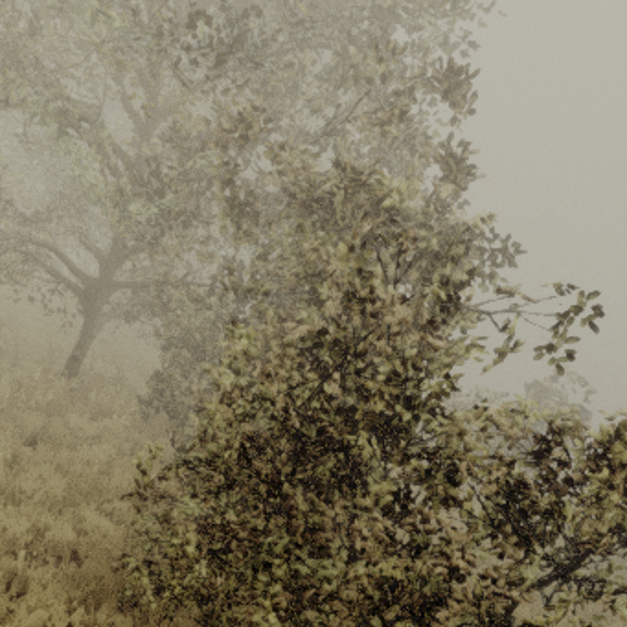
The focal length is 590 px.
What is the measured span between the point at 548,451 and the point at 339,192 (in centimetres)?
339

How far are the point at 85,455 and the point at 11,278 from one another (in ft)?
16.2

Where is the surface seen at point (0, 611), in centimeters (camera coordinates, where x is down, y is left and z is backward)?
(254, 267, -448)

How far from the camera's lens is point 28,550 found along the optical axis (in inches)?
235

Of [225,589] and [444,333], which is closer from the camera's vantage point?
[225,589]

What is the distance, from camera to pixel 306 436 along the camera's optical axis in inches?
154

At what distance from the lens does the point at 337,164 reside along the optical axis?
238 inches

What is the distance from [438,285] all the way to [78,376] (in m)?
10.5

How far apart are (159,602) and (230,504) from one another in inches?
76.2

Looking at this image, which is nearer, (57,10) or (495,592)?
(495,592)

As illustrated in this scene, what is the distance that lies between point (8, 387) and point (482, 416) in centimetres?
811

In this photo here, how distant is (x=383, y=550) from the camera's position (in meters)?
4.19

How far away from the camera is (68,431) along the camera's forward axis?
8.79m

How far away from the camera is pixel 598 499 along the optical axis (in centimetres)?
358

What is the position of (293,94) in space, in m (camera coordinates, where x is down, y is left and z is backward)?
(-3.19, 0.36, -9.62)

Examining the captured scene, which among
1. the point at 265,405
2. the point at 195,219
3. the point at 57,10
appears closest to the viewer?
the point at 265,405

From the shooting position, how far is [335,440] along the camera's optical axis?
421 cm

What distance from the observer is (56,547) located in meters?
6.13

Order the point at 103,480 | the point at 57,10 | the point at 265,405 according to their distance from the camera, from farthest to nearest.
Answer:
the point at 57,10 > the point at 103,480 > the point at 265,405

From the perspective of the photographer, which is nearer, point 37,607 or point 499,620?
point 499,620

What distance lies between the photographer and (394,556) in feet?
13.8

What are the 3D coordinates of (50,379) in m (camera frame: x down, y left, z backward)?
(1.30, 5.03, -10.82)

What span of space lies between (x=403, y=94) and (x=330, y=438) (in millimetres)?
4417
